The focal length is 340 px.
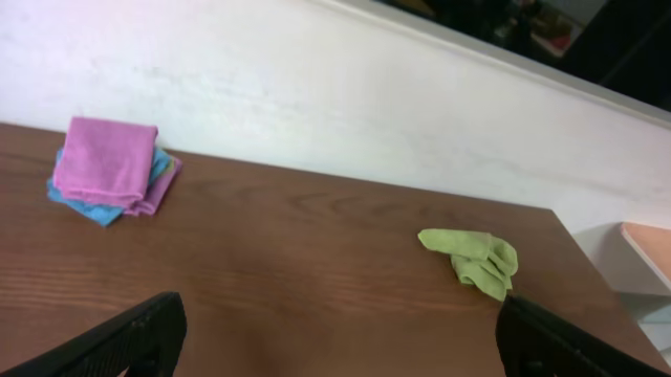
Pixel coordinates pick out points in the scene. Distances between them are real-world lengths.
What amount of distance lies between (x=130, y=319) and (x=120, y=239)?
564mm

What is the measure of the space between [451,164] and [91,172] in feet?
2.553

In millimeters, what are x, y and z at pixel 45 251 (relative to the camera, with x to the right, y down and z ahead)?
(-427, 92, 493)

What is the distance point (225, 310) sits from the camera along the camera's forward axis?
0.527 m

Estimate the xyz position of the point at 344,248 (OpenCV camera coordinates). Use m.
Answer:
(0.013, 0.121, 0.696)

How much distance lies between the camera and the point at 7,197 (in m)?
0.528

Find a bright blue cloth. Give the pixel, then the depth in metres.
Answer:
(85, 207), 0.518 metres

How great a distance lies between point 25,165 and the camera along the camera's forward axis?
574 mm

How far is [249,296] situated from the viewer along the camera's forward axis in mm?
556

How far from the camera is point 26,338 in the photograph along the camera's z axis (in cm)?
41.9

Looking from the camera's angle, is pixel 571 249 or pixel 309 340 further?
pixel 571 249

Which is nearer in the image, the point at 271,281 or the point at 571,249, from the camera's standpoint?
the point at 271,281

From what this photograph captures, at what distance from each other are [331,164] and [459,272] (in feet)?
1.263

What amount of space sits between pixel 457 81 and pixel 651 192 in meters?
0.922

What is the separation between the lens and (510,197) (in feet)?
3.404

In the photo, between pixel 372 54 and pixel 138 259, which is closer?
pixel 138 259

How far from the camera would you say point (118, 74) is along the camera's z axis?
2.020 feet

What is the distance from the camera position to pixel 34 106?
2.057 ft
